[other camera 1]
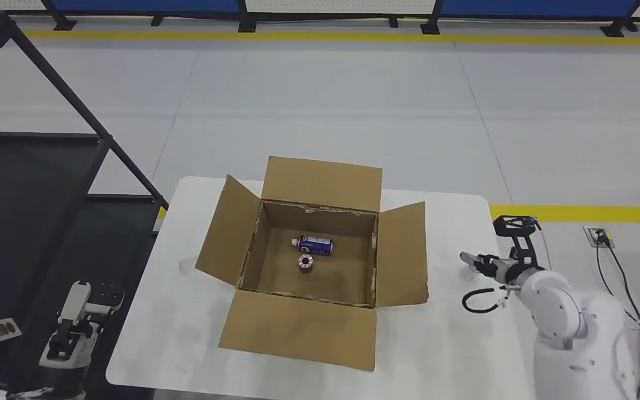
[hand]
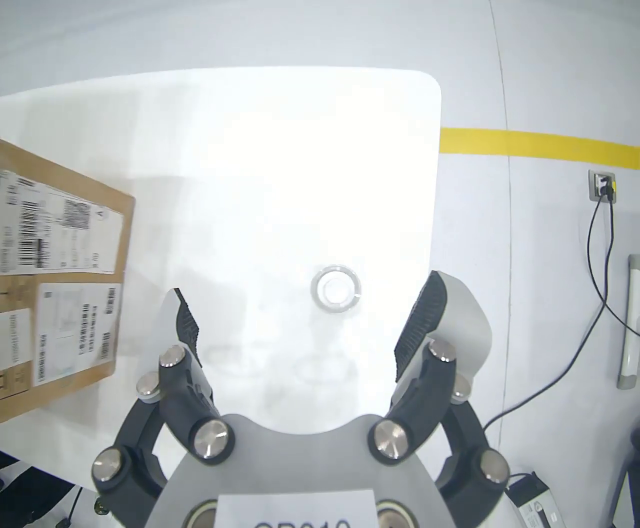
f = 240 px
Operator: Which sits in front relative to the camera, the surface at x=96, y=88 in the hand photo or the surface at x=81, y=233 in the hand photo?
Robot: The surface at x=81, y=233 in the hand photo sits closer.
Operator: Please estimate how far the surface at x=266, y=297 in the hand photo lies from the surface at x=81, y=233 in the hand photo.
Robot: Just about 0.203 m.
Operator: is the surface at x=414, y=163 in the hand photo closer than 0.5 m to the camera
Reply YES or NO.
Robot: YES
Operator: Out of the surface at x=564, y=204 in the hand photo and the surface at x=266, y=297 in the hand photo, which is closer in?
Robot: the surface at x=266, y=297 in the hand photo
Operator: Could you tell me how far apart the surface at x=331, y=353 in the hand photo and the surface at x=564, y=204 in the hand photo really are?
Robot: 1.074 m
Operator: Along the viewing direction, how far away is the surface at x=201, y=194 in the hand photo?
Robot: 0.290 m.
